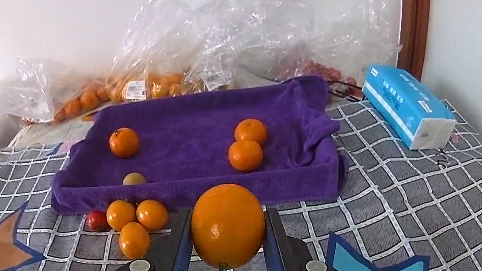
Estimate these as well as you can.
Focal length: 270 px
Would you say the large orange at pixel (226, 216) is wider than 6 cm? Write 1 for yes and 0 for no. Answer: 0
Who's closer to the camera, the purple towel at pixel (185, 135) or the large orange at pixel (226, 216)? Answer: large orange
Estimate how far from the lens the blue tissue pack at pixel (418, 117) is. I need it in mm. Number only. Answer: 285
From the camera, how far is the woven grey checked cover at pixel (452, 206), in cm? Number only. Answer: 22.7
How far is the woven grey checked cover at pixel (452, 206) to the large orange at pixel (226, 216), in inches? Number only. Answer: 11.6
